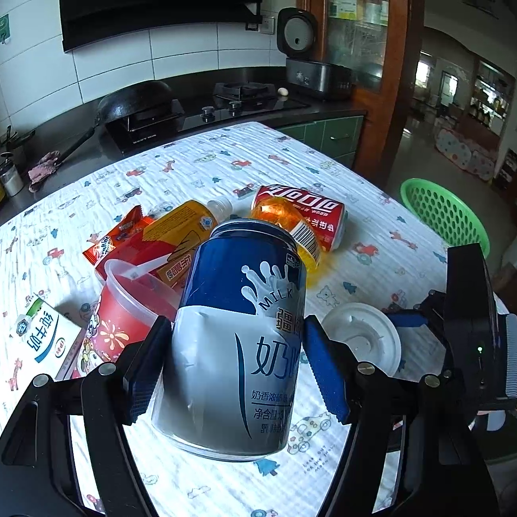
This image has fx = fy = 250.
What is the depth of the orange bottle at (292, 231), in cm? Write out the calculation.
Real size: about 8.9 cm
Edges: (261, 200), (319, 257)
Size in pixels = sqrt((319 - 261)^2 + (257 - 200)^2) = 81 px
Distance = focal length * real size / size in pixels = 250 * 8.9 / 81 = 27.5 cm
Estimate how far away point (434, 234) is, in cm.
33.0
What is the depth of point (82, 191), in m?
0.430
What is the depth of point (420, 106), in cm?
375.6
